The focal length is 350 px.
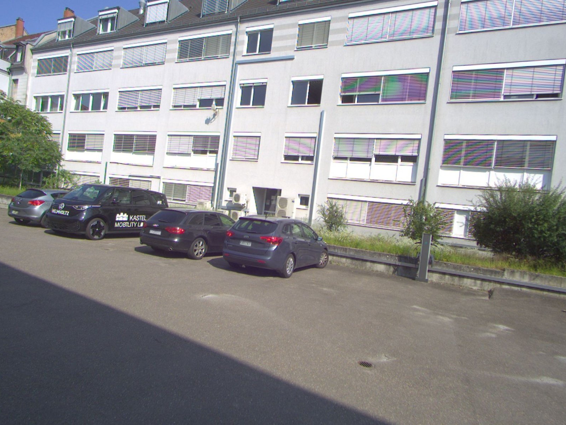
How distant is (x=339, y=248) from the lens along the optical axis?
12.7 m

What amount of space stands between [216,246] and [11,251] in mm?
5200

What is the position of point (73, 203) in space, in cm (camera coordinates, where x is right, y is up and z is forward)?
(-697, 29, 1134)

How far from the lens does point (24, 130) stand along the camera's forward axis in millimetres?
24695

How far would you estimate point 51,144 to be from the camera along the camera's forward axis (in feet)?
81.7

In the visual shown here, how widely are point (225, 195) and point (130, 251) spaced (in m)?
11.2

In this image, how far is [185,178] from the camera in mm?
22510

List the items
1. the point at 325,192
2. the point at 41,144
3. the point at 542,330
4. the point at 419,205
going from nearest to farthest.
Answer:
the point at 542,330, the point at 419,205, the point at 325,192, the point at 41,144

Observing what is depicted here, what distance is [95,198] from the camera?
11.6m

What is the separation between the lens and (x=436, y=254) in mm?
11773

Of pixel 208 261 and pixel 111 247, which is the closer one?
pixel 208 261

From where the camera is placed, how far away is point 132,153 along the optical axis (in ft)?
81.5

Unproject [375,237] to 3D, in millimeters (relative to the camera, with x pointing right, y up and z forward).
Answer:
(4021, -1045, 15360)

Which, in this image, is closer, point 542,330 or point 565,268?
point 542,330

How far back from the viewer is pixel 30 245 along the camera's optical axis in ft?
29.4

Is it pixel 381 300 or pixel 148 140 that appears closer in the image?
pixel 381 300

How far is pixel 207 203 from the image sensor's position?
69.4 ft

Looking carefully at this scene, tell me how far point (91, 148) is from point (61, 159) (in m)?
2.46

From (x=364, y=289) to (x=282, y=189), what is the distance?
1174cm

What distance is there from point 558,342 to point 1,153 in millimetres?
32126

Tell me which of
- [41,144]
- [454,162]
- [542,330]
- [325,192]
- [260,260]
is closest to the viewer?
[542,330]

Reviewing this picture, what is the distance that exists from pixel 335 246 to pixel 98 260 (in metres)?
7.83

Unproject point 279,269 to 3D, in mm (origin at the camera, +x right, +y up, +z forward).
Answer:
(-92, -1355, 8602)
